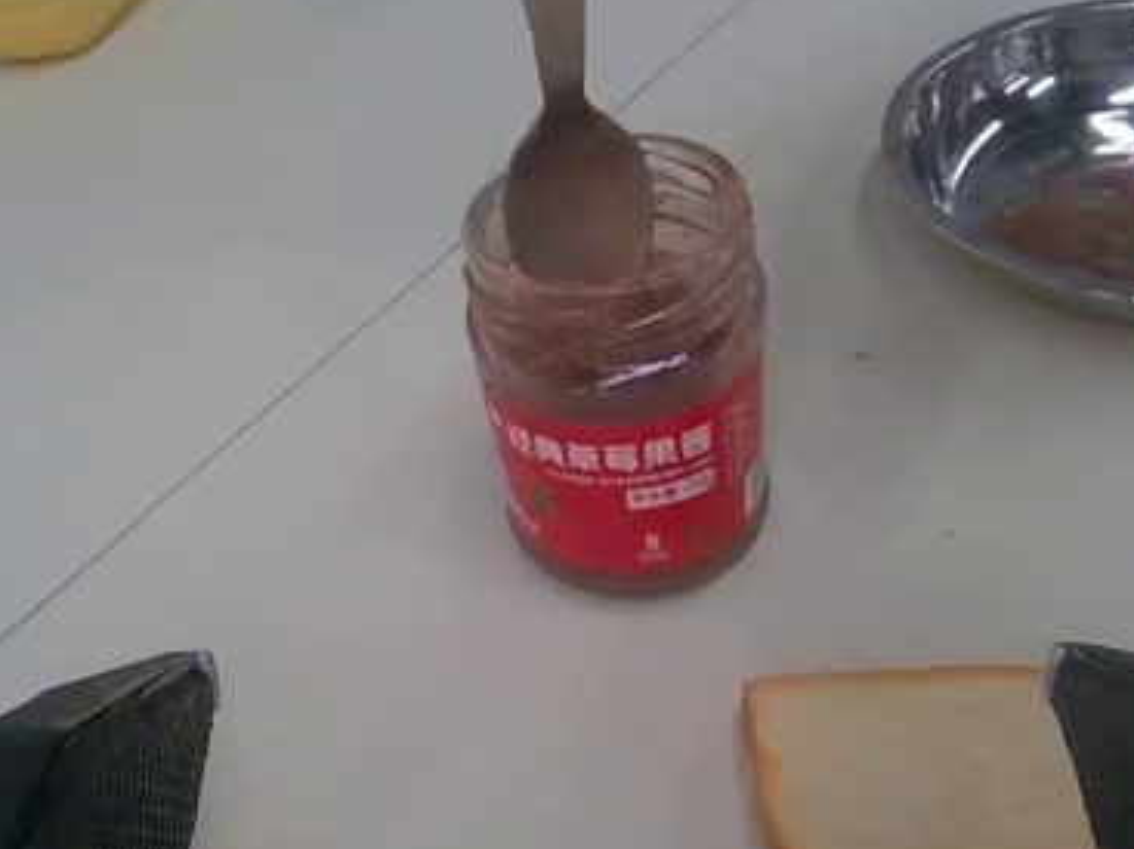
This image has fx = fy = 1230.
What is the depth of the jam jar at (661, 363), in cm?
22.2
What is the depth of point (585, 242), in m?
0.205
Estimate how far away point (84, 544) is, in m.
0.295
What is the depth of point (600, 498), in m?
0.231
